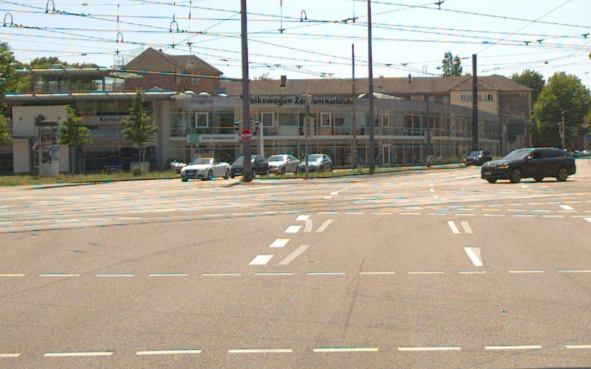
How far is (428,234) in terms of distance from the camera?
21021 millimetres

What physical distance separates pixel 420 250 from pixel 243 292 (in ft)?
19.6

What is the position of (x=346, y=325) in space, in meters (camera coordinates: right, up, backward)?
(0.47, -1.25, -9.93)

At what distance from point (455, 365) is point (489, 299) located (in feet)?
12.4

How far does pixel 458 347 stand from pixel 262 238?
11881mm

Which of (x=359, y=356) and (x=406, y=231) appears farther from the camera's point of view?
(x=406, y=231)

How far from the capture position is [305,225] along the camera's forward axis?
76.3 feet

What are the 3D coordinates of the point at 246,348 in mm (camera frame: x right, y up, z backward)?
(-389, -1273, -8812)

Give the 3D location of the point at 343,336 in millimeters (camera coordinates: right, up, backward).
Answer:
(418, -1257, -9259)

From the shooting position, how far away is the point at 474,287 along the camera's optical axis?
1282 cm

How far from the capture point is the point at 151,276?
14417 mm

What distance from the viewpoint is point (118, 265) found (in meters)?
15.7

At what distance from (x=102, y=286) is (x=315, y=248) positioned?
18.8 ft

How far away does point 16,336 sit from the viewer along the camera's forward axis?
30.7 feet

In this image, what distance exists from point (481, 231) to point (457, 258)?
5.29m

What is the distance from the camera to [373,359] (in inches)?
324

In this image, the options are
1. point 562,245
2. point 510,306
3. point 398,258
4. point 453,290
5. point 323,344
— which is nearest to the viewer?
point 323,344

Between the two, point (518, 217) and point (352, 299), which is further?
point (518, 217)

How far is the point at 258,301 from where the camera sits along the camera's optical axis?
459 inches

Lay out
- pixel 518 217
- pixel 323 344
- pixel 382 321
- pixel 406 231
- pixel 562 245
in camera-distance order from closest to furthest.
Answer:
pixel 323 344
pixel 382 321
pixel 562 245
pixel 406 231
pixel 518 217

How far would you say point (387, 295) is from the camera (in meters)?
12.1

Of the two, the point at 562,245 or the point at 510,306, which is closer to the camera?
the point at 510,306

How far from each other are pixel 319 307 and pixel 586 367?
3805 mm
